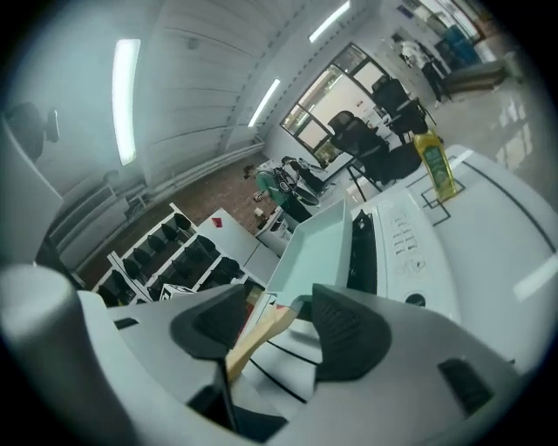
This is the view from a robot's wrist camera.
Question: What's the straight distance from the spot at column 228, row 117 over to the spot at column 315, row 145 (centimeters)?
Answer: 272.8 centimeters

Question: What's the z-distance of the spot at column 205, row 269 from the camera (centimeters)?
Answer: 151.4 centimeters

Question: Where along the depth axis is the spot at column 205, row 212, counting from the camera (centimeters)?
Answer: 234.7 centimeters

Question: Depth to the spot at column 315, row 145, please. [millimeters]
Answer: 3798 millimeters

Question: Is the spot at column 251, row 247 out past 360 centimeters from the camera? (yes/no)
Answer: no

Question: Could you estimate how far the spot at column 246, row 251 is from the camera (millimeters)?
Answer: 1836 millimeters

